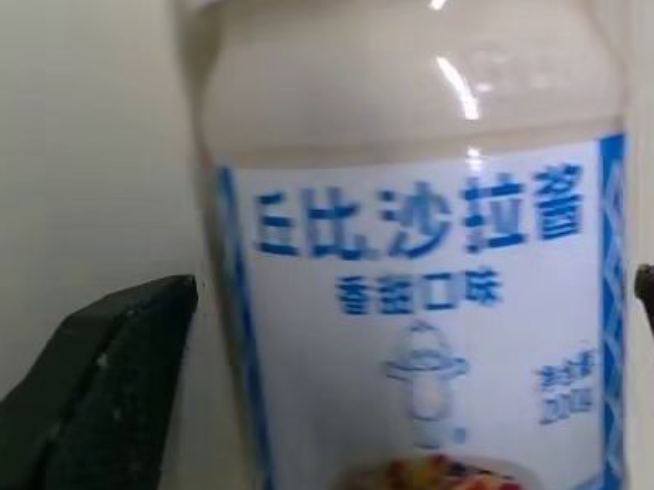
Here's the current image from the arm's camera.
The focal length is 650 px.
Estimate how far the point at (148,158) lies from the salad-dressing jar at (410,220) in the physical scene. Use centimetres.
4.3 cm
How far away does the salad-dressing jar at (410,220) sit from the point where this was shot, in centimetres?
7.1 cm
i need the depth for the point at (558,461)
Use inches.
3.2 in
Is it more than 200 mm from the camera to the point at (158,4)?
Nope
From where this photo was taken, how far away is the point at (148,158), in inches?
3.7 in
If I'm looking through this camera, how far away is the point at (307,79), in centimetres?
7.3 cm
